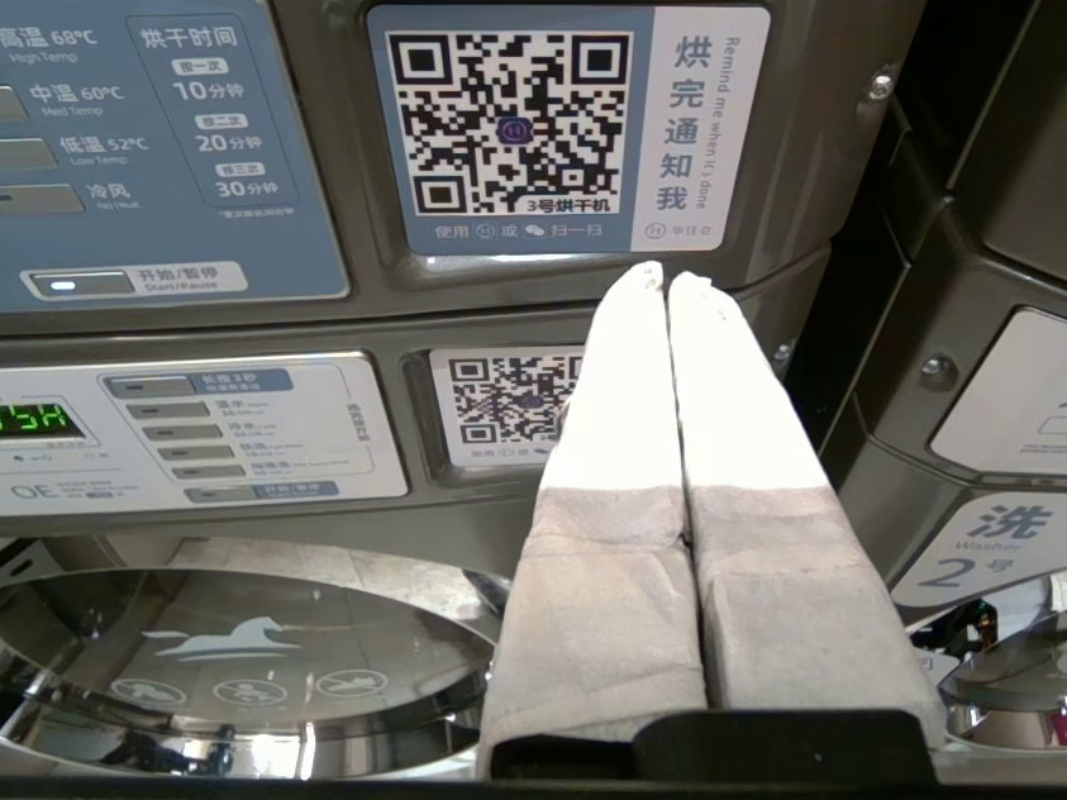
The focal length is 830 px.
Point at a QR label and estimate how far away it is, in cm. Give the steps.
Position in the image: (513, 95)
Edge pixels: (400, 123), (627, 123)
Span in the image = 627 - 400 = 227 px
True span ≈ 6.5 cm
Depth = focal length × true span / span in the image = 830 × 6.5 / 227 = 23.8 cm
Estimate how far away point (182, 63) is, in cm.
20.3
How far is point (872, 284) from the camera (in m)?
0.395
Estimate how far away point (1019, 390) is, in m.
0.352
